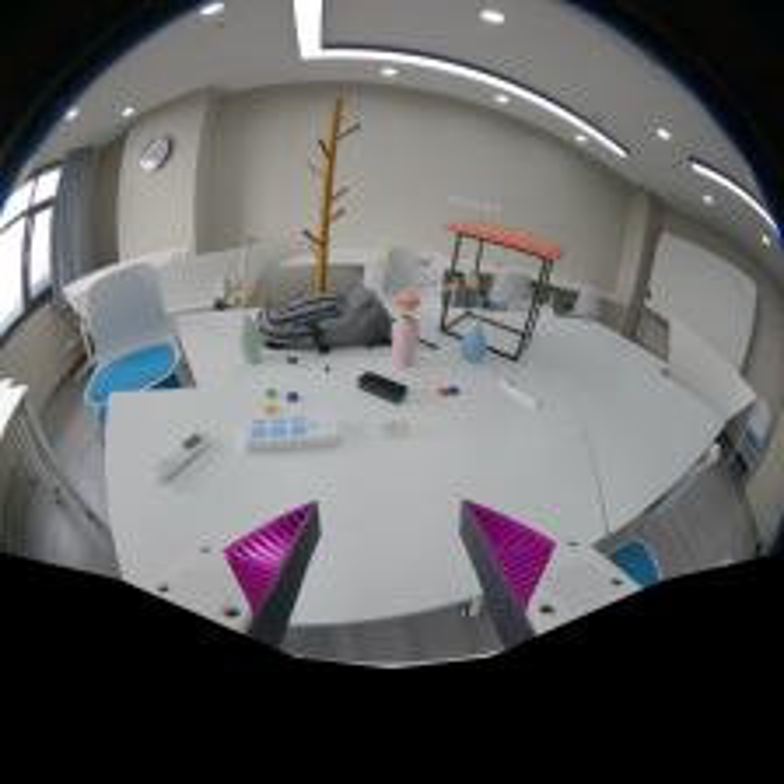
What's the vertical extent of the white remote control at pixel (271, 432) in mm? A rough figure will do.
32 mm

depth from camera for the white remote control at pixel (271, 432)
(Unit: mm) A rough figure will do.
627 mm

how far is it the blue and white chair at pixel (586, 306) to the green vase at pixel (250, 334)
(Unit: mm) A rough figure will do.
3619 mm

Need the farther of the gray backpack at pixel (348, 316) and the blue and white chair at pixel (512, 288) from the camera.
the blue and white chair

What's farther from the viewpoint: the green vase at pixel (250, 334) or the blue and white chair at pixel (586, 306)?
the blue and white chair

